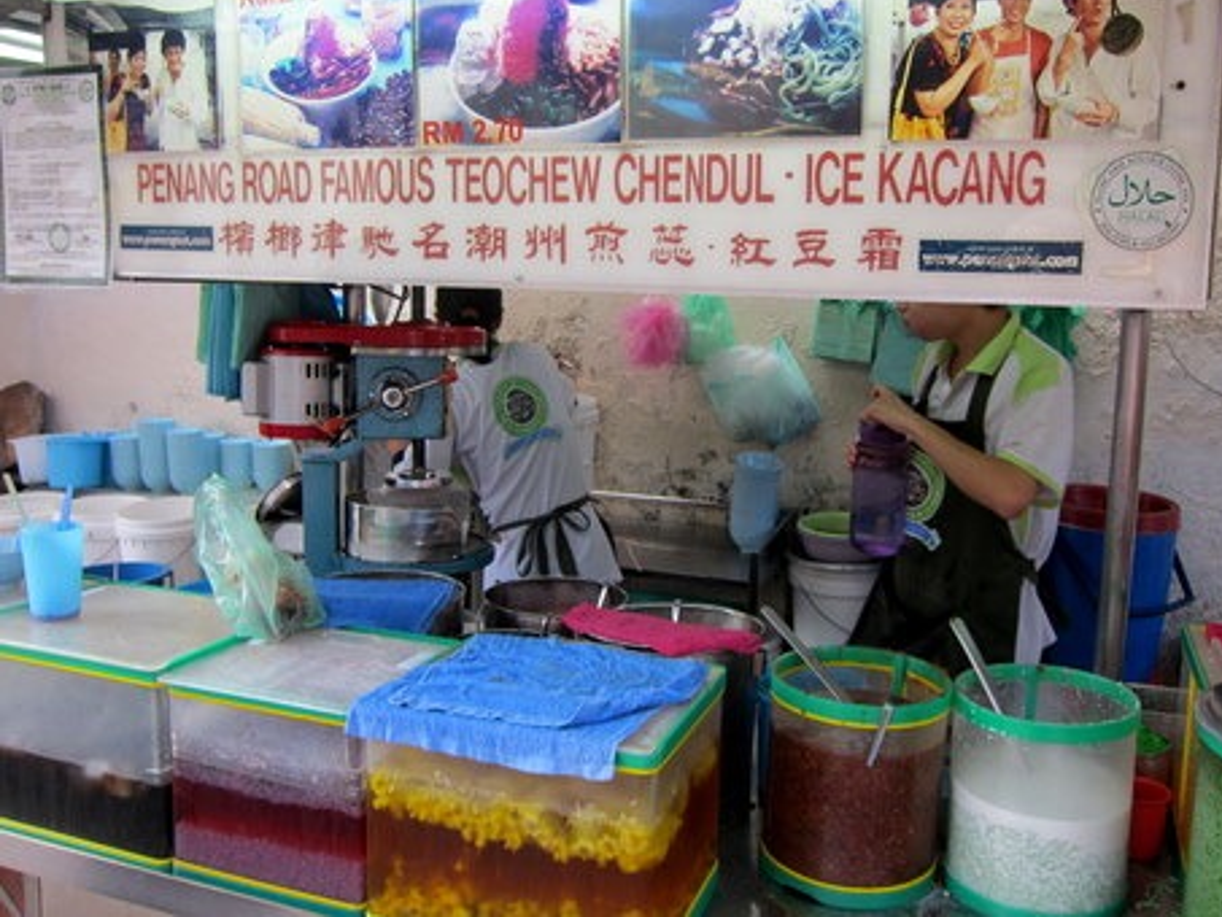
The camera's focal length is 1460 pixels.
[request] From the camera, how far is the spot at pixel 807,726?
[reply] The spot at pixel 807,726 sits about 174.7 centimetres away.
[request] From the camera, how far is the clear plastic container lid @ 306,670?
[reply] The clear plastic container lid @ 306,670 sits about 182.8 centimetres away.
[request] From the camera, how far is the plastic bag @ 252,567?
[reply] The plastic bag @ 252,567 sits about 193.1 centimetres away.
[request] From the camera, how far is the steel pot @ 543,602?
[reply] The steel pot @ 543,602 sits about 217.2 centimetres away.
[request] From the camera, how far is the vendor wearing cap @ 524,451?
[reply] The vendor wearing cap @ 524,451 sits about 348.8 centimetres away.
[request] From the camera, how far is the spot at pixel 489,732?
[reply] The spot at pixel 489,732 sits about 162.7 centimetres away.
